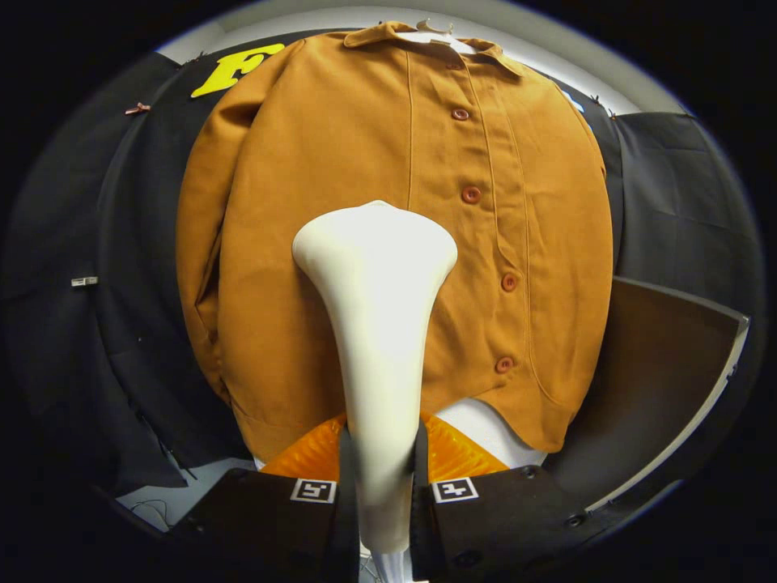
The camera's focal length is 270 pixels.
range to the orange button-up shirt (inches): 7
